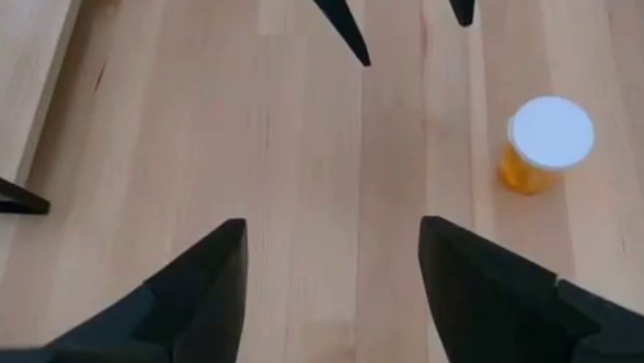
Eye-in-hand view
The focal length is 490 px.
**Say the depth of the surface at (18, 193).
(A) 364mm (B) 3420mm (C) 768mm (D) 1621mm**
(A)

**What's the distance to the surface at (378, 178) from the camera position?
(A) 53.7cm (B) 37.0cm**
(B)

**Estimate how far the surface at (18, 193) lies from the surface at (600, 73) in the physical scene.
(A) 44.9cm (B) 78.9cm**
(A)

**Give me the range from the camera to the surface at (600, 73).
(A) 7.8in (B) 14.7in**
(B)

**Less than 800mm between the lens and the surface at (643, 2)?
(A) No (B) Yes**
(B)

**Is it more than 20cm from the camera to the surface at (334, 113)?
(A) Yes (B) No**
(A)

